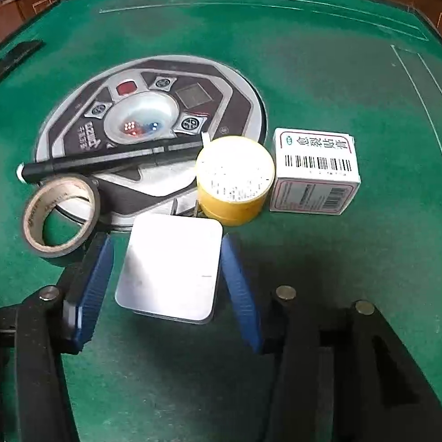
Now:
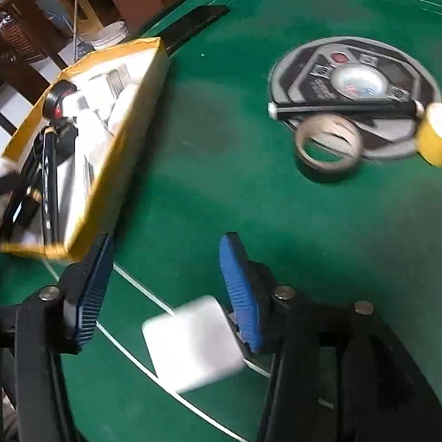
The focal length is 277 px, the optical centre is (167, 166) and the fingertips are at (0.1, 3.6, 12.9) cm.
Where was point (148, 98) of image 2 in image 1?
out of view
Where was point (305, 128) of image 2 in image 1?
[36, 198]
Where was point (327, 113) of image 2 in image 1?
[69, 173]
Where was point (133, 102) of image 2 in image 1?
out of view
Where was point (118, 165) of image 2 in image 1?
out of view
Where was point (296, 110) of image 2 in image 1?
[43, 171]
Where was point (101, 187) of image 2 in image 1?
out of view
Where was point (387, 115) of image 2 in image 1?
[157, 161]
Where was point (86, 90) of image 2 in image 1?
out of view
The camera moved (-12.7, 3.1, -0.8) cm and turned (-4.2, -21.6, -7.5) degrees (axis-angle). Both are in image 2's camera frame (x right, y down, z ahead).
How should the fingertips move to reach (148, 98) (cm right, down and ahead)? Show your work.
Same point in image 1: out of view, so can't triangulate
Estimated depth ≈ 29.3 cm
Right of the camera ≈ -2.1 cm
Down from the camera ≈ -7.4 cm
Offset = (right, down, depth) − fingertips = (-2.1, -7.4, 29.3) − (0.1, 3.6, 12.9) = (-2.2, -11.0, 16.4) cm
Between the fingers? no
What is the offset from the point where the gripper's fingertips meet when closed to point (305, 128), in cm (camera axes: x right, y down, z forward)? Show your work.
Same point in image 1: (36, 198)
Lens distortion: too large to triangulate
Estimated depth ≈ 19.5 cm
Right of the camera ≈ 10.7 cm
Down from the camera ≈ -3.0 cm
Offset = (right, down, depth) − fingertips = (10.7, -3.0, 19.5) − (0.1, 3.6, 12.9) = (10.6, -6.6, 6.6) cm
Between the fingers? no
